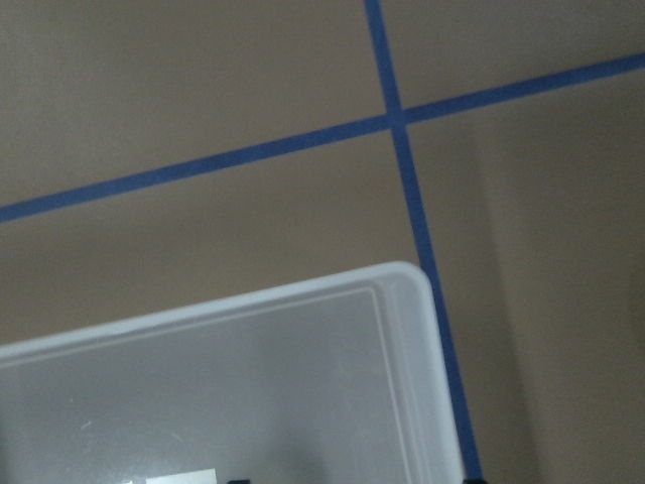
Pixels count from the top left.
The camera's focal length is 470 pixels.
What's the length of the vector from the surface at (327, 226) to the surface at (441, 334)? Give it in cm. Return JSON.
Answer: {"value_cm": 9.9}
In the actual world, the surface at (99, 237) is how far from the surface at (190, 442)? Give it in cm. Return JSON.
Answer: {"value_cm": 14.3}
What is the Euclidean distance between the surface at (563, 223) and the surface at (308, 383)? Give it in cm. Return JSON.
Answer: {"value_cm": 18.9}
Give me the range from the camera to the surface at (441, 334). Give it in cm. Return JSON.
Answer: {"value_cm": 29.5}
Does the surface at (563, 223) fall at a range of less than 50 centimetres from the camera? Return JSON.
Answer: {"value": true}
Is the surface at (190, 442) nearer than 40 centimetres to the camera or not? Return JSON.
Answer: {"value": true}
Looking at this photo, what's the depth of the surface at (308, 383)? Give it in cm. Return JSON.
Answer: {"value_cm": 29.5}
